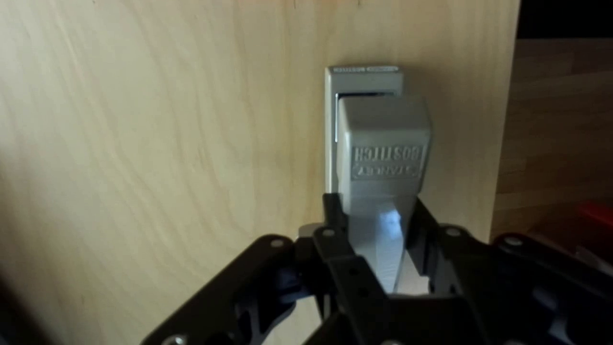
With the stapler seen at (382, 154) as zero, what's the depth of the table seen at (191, 143) in inches? Return JSON. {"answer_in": 2.2}
I need to know which is nearer the camera, the spot at pixel (364, 209) or the spot at pixel (111, 257). Return JSON. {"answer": "spot at pixel (364, 209)"}
how far the table seen at (191, 143) from the stapler seen at (382, 154)
Report lengths in inches. Return JSON. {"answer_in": 4.1}
Does the spot at pixel (250, 274) lie beyond 6 in of the camera? Return JSON. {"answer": false}
As seen in the photo, which lies farther from the camera: the spot at pixel (338, 275) or the spot at pixel (584, 105)? Return JSON. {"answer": "spot at pixel (584, 105)"}
